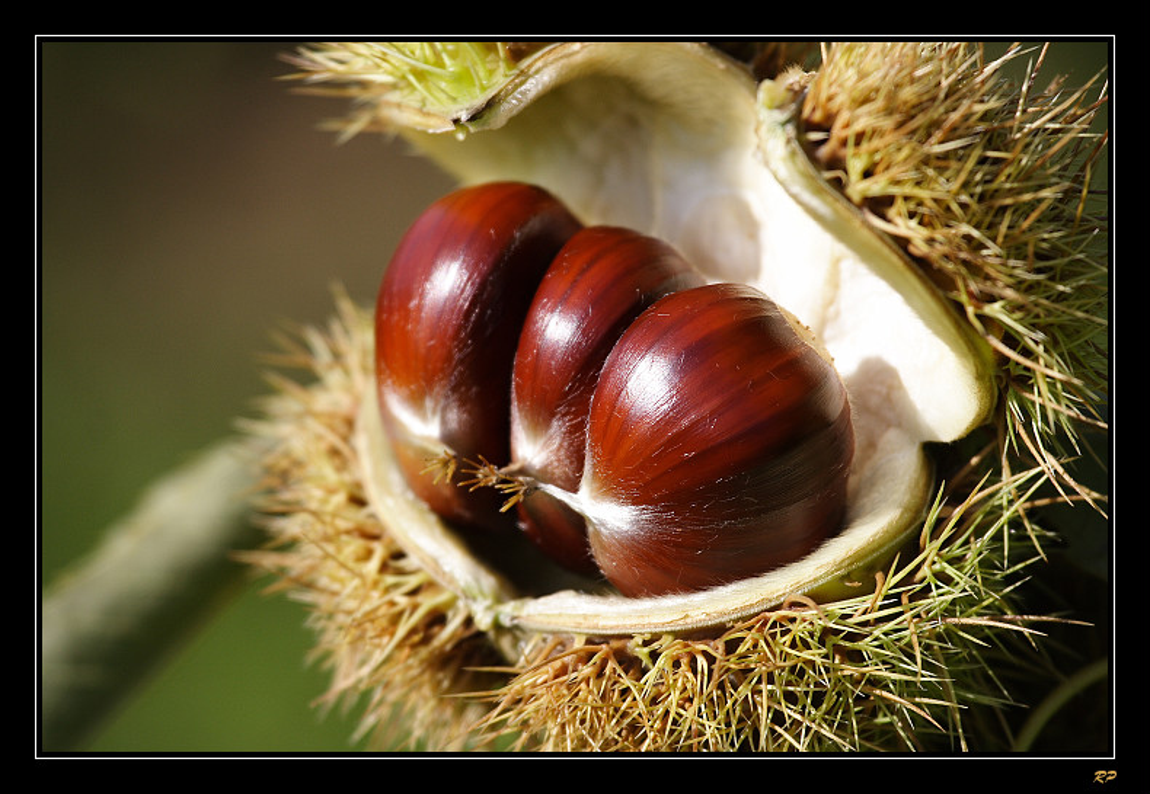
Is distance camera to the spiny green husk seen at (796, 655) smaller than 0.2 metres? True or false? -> True.
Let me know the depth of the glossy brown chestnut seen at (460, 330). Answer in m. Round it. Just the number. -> 0.11
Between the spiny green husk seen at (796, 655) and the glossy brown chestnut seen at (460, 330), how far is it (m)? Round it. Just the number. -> 0.04
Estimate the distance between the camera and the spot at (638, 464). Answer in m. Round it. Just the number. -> 0.10
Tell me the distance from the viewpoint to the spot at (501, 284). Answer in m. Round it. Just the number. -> 0.11
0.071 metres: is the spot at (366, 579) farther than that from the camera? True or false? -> True.
